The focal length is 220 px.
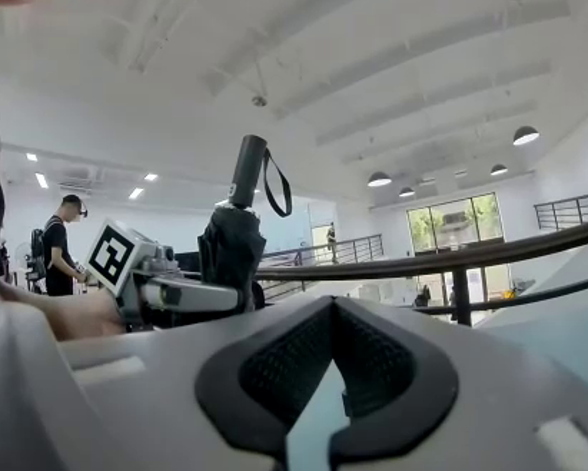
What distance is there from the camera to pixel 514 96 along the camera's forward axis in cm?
248.3

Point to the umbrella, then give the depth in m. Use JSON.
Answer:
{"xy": [235, 232], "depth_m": 0.252}

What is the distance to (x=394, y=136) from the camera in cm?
455.8

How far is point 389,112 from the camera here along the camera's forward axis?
375.3cm

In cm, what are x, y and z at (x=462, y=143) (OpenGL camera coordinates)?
(462.1, 239.2, -441.8)

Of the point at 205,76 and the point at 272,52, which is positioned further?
the point at 205,76

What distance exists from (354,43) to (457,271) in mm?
3289

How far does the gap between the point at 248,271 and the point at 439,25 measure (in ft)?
12.598

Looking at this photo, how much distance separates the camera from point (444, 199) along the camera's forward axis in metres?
5.976

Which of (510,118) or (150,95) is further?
(510,118)

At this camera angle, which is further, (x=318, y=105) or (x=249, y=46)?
(x=318, y=105)

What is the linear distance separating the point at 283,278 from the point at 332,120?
13.144ft

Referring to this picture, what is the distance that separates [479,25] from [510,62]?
1226 mm

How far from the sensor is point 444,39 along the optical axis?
1.841 meters

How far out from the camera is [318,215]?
625.9cm

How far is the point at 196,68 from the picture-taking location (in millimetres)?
2465

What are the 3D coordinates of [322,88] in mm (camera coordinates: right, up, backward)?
(425, 2569, -3195)

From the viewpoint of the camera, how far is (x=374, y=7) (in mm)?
1610
